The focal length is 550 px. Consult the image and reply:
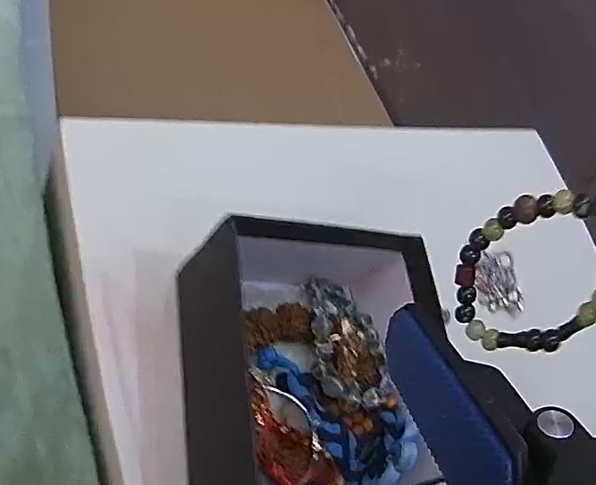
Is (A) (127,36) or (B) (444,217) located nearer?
(B) (444,217)

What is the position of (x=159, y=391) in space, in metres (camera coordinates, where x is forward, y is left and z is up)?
(0.227, 0.057, -0.065)

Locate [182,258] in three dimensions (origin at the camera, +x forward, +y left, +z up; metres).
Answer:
(0.262, 0.055, -0.008)

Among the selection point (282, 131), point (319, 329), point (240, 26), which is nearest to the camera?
point (319, 329)

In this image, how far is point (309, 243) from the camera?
0.244 metres

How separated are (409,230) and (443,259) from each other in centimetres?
3.1

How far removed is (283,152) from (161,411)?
17.2 centimetres

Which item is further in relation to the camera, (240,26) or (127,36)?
(240,26)

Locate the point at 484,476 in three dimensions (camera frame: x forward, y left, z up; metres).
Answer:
(0.080, -0.032, -0.038)

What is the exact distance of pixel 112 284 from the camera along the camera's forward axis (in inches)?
9.30

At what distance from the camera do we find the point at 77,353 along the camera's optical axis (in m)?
0.231

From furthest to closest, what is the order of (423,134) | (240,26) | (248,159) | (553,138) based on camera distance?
(240,26) > (553,138) > (423,134) > (248,159)

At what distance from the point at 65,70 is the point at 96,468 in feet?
2.557

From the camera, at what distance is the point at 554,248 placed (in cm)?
43.7

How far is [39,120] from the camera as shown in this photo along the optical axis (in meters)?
0.750

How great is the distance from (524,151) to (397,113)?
0.702 meters

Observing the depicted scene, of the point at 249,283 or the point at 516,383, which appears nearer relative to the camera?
the point at 249,283

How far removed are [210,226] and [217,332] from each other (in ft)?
0.273

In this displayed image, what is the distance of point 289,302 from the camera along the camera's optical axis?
27.4 cm

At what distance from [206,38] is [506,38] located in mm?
580

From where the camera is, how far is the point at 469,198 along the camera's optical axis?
406mm

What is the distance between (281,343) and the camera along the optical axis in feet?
0.847

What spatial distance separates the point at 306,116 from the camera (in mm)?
1046
